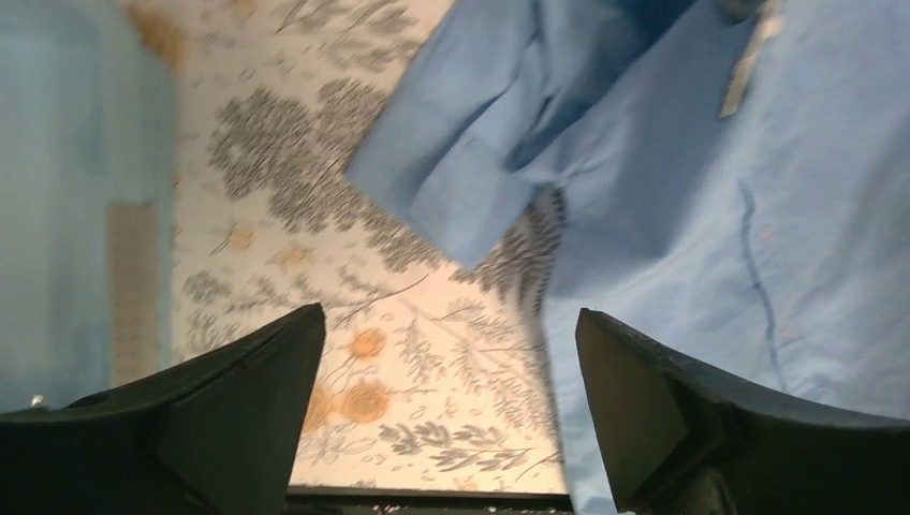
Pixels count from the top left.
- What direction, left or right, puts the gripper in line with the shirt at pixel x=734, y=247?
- I'd say right.
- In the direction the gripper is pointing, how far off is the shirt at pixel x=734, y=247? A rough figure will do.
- Still 13 centimetres.
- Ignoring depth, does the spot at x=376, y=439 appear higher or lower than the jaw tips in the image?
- In the image, the spot at x=376, y=439 appears lower than the jaw tips.
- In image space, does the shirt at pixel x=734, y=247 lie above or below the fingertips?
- The shirt at pixel x=734, y=247 appears above the fingertips in the frame.
